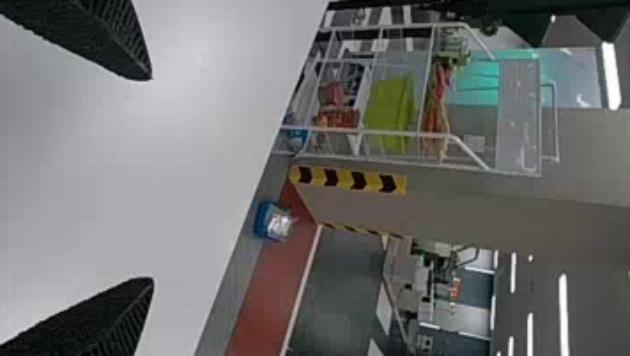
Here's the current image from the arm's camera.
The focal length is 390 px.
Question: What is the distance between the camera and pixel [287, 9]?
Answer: Approx. 0.69 meters

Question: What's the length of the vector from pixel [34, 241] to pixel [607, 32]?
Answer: Approx. 2.68 meters

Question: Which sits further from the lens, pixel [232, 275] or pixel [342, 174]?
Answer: Pixel [342, 174]

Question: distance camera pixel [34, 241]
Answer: Approx. 0.31 meters

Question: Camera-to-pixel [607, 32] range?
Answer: Approx. 2.09 meters

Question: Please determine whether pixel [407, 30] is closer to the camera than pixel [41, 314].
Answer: No

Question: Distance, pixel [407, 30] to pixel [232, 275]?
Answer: Approx. 1.78 meters

